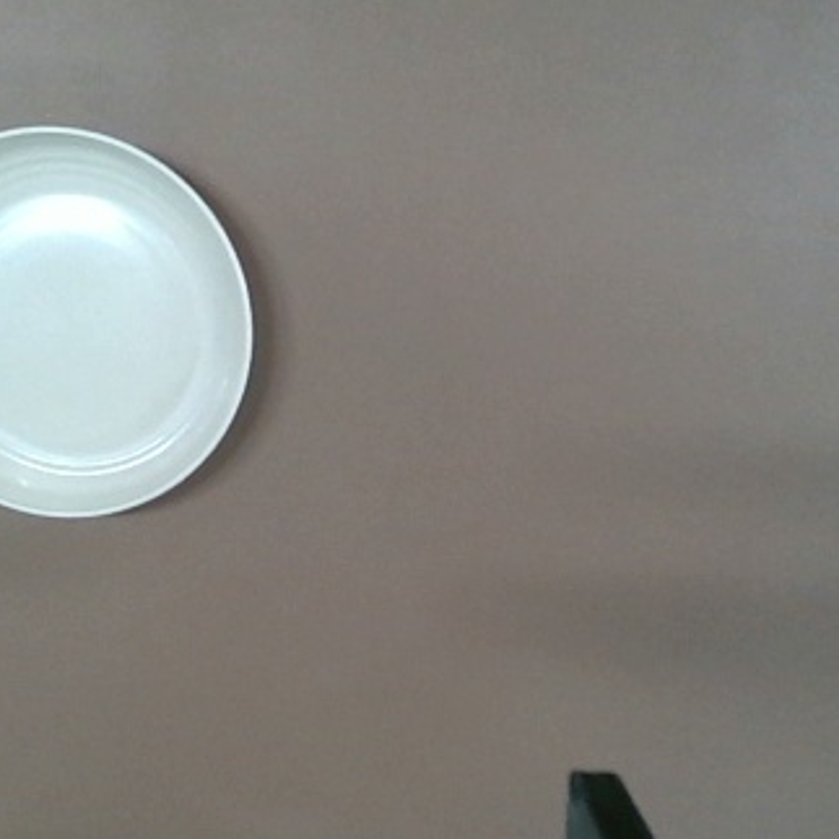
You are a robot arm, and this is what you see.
If I wanted my jaws lined up with the beige plate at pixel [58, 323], how far would I slide sideways? -> left 13.7 centimeters
How much distance separates the camera from the beige plate? -> 52.7 centimeters
In the wrist-mounted camera's frame, is an up or a down shift needed to point at the beige plate? -> up
